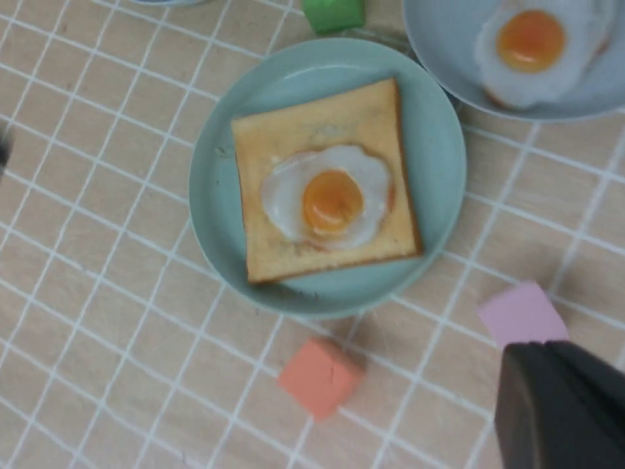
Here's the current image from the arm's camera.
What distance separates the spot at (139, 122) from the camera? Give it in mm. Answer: Approximately 455 mm.
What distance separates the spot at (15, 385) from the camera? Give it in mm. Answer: Approximately 447 mm.
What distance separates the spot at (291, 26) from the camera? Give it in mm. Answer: Approximately 427 mm.
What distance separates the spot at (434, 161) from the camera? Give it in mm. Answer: Approximately 375 mm.
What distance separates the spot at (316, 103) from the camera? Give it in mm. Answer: Approximately 390 mm.
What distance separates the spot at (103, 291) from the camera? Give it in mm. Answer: Approximately 439 mm.
